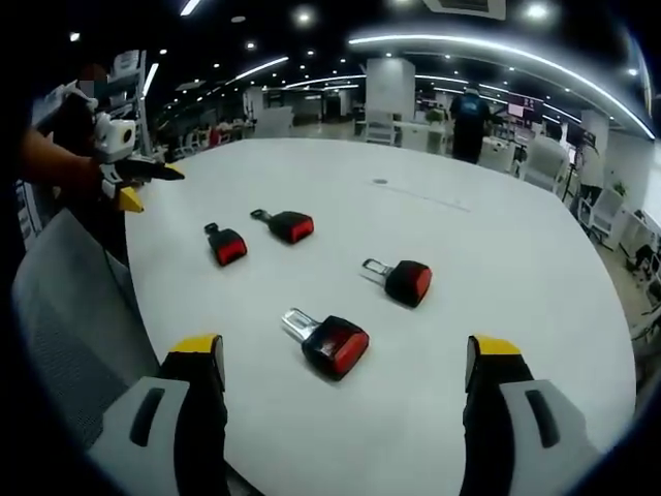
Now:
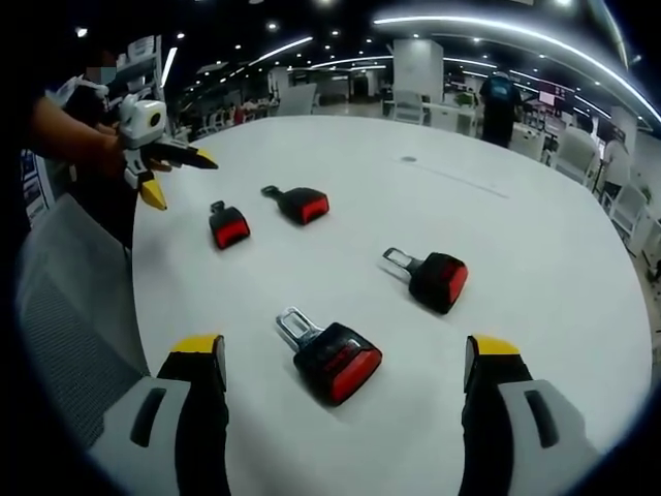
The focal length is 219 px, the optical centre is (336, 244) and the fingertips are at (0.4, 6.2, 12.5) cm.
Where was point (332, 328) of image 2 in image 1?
[329, 320]
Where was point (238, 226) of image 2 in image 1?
[236, 246]
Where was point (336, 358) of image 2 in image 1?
[334, 342]
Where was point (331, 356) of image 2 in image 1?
[330, 341]
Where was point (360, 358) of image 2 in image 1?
[354, 340]
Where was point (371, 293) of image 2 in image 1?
[355, 294]
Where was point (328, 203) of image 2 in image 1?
[313, 224]
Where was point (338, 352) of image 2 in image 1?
[336, 338]
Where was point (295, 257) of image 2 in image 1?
[289, 270]
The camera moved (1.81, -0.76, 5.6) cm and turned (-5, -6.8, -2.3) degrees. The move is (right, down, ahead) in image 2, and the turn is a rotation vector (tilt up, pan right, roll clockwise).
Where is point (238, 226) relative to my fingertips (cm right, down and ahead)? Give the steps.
Same point in image 1: (236, 246)
Lens distortion: small
With the camera's turn undone = (236, 246) rotated by (5, 6.8, 2.3) degrees = (266, 224)
Shift in x = 266 − 238 = 28 px
Pixels from centre = 266 − 336 = -70 px
Depth = (focal length × move right − pixels from centre × move ahead) / shift = (219 × 1.81 − (-70) × 5.6) / 28 = (396.39 − (-392)) / 28 = 788.39 / 28 = 28.2 cm
Right of the camera ≈ -13.6 cm
Down from the camera ≈ -2.5 cm
From the fingertips = (right, down, depth) − fingertips = (-13.6, -2.5, 28.2) − (0.4, 6.2, 12.5) = (-14.0, -8.7, 15.7) cm
Is that point where the fingertips would close? no
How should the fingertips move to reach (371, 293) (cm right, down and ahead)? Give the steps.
Same point in image 1: (355, 294)
Lens distortion: small
With the camera's turn undone = (355, 294) rotated by (5, 6.8, 2.3) degrees = (379, 276)
Shift in y = 276 − 293 = -17 px
Pixels from centre = 276 − 244 = 32 px
Depth = (focal length × move down − pixels from centre × move ahead) / shift = (219 × (-0.76) − 32 × 5.6) / (-17) = (-166.44 − 179.2) / (-17) = -345.64 / (-17) = 20.3 cm
Right of the camera ≈ 3.3 cm
Down from the camera ≈ 4.7 cm
From the fingertips = (right, down, depth) − fingertips = (3.3, 4.7, 20.3) − (0.4, 6.2, 12.5) = (2.9, -1.5, 7.8) cm
Is that point where the fingertips would close? no
